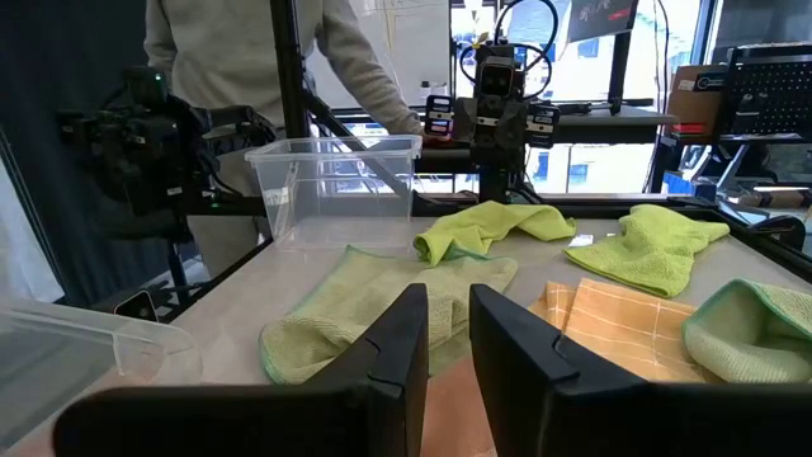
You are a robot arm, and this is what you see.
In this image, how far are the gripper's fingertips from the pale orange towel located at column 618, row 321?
My estimate: 350 mm.

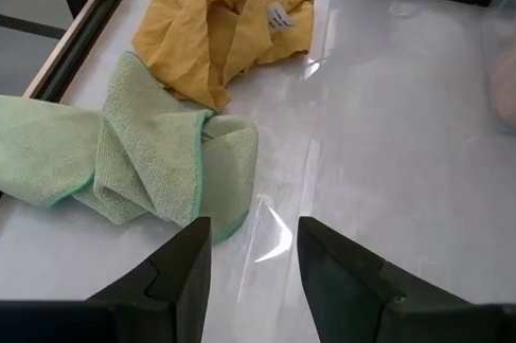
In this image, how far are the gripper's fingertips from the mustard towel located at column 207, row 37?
My estimate: 300 mm.

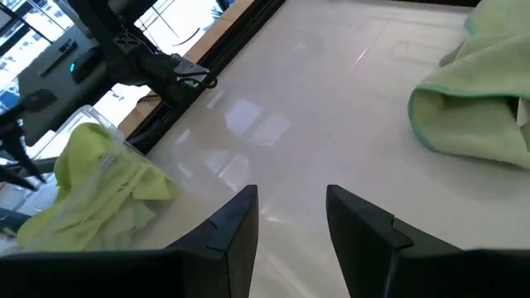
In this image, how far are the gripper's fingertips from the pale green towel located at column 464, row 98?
My estimate: 286 mm.

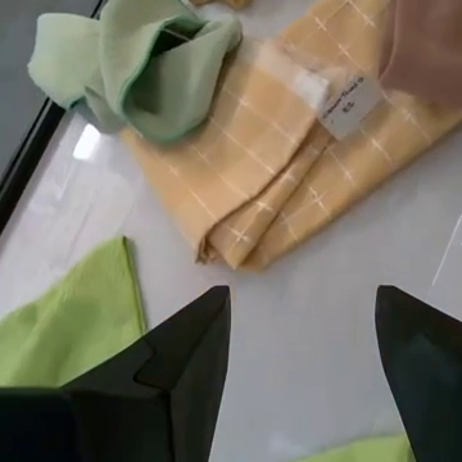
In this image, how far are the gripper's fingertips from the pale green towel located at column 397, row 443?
My estimate: 219 mm.

